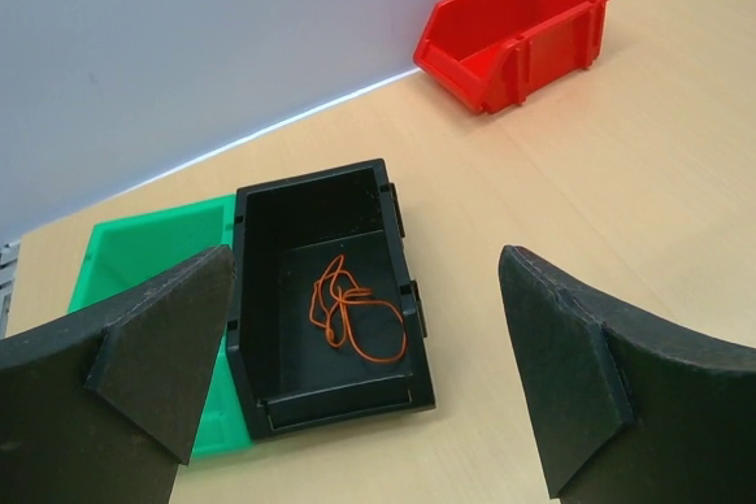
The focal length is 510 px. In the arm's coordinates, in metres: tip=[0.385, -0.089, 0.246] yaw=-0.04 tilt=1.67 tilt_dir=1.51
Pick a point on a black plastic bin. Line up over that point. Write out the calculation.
Black plastic bin: at (291, 243)
Going straight down, the gripper lands at: (454, 484)
Gap right in the picture ≈ -0.121 m
Gap up in the picture ≈ 0.190 m
Picture right, in the arm's axes = (cos(yaw), sin(yaw)) = (cos(-0.04), sin(-0.04)) = (0.999, -0.040)
Picture up, in the arm's axes = (-sin(yaw), cos(yaw)) = (0.040, 0.999)
Move = gap right × picture right + gap up × picture up = -0.121 × (0.999, -0.040) + 0.190 × (0.040, 0.999) = (-0.113, 0.195) m
Goal = tip + move = (0.385, -0.089) + (-0.113, 0.195) = (0.272, 0.106) m
Distance to move = √((-0.113)² + 0.195²) = 0.225 m
Already lined up (within 0.02 m)? 0.225 ≥ 0.02, so no
